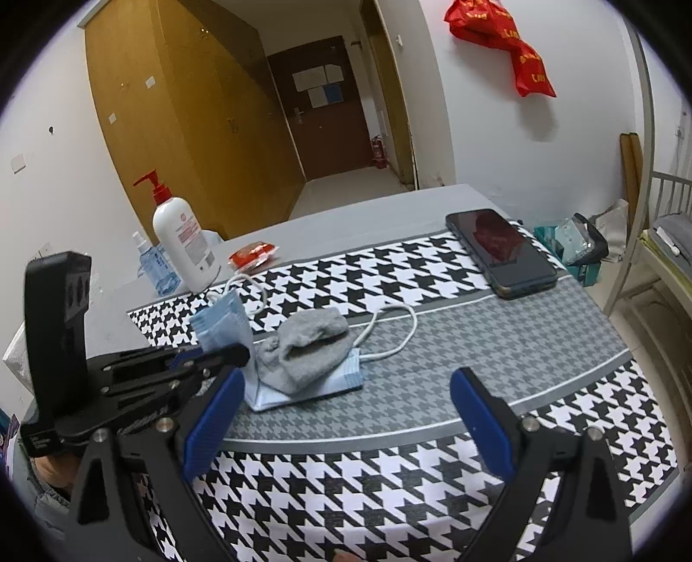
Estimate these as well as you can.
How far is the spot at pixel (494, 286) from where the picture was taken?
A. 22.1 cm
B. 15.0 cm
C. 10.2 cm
A
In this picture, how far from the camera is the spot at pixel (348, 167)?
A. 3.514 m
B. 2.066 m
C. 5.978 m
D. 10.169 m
A
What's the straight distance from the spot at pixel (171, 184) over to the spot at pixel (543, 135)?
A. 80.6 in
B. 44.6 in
A
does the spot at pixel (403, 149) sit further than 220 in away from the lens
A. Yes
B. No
B
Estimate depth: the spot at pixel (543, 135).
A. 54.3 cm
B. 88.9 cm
B
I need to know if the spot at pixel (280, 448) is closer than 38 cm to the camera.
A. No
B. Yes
B
